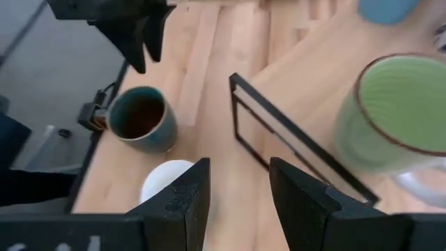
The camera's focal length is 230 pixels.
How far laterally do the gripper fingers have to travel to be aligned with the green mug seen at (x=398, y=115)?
16.1 centimeters right, more or less.

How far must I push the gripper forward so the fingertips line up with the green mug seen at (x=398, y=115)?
About 11.2 centimeters, forward only.

